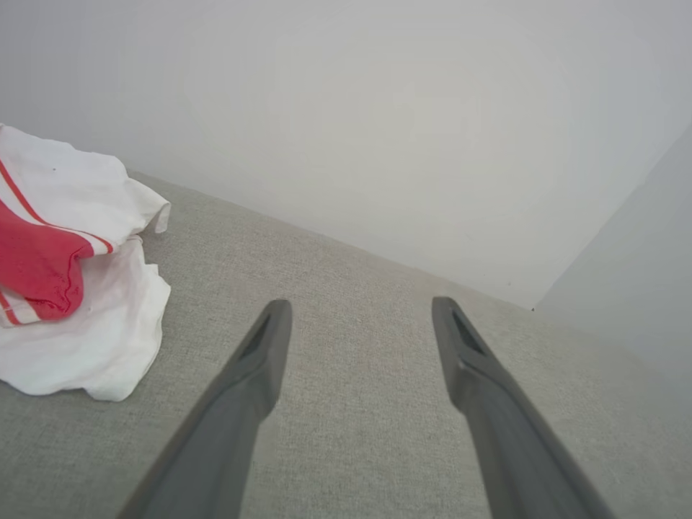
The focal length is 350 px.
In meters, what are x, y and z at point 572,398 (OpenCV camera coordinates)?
(0.220, 0.136, 0.333)

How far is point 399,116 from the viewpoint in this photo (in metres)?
0.54

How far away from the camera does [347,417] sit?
9.36 inches

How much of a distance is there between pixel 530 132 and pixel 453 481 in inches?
21.26

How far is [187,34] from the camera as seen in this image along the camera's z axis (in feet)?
1.53

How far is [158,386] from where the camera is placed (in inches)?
8.39

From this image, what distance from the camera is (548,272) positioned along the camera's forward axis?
0.72 meters

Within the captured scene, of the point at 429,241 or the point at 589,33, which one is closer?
the point at 589,33

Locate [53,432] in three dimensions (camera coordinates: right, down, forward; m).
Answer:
(-0.143, 0.085, 0.178)

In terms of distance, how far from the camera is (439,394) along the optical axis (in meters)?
0.28

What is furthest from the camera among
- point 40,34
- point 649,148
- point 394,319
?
point 649,148

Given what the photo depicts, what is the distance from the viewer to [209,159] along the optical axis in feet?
1.85

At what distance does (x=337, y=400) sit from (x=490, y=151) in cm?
49.9

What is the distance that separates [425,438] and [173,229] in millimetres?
277

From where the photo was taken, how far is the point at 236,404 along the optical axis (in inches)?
2.81

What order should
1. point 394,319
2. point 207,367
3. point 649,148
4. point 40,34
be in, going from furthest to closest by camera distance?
point 649,148 > point 40,34 > point 394,319 > point 207,367

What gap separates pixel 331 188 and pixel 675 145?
2.041ft

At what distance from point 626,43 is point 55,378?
75.4 centimetres

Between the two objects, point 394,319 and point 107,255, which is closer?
point 107,255

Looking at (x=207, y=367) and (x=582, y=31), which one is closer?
(x=207, y=367)

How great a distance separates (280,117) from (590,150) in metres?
0.53

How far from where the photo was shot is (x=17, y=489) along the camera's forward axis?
0.517 feet

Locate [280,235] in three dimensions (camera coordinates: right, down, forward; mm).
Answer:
(-71, -27, 393)
